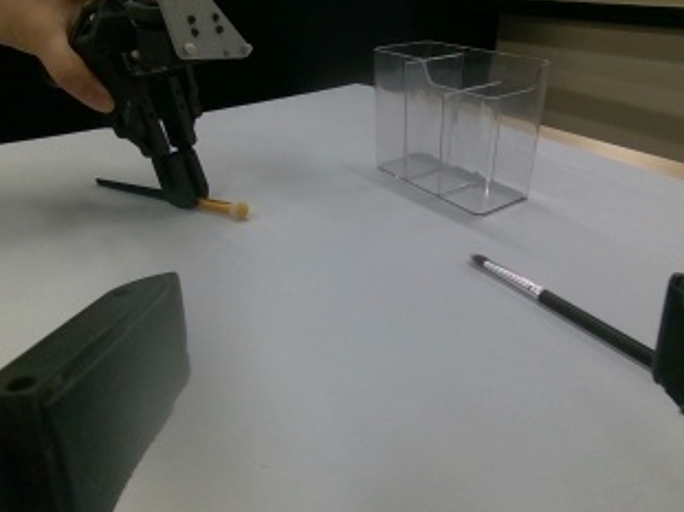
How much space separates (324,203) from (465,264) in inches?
5.14

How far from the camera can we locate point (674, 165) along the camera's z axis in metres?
0.458

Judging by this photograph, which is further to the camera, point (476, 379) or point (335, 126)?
point (335, 126)

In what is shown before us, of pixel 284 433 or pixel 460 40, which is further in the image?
pixel 460 40

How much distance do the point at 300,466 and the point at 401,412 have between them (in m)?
0.046

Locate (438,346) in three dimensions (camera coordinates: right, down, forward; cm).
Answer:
(4.7, 4.4, 23.0)

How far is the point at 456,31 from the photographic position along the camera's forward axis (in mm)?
1276

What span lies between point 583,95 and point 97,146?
4.764ft

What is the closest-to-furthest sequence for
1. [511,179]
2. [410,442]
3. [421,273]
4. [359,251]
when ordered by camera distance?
[410,442] < [421,273] < [359,251] < [511,179]

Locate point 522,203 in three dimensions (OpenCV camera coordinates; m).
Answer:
(0.138, -0.040, 0.355)

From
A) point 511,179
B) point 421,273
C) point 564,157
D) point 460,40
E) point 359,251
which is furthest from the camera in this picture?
point 460,40

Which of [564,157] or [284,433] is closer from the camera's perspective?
[284,433]

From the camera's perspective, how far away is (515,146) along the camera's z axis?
324 mm

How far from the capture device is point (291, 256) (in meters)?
0.308

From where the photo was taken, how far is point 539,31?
4.933ft

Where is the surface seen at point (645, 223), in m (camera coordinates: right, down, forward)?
(0.212, -0.023, 0.319)

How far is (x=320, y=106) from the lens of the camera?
2.020 ft

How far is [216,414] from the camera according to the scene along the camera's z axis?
0.674ft

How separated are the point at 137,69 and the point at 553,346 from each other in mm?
297

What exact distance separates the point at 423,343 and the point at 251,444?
0.300 ft

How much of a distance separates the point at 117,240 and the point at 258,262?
0.109 metres

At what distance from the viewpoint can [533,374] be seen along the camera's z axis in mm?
209

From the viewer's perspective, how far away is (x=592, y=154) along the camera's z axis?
0.432 meters
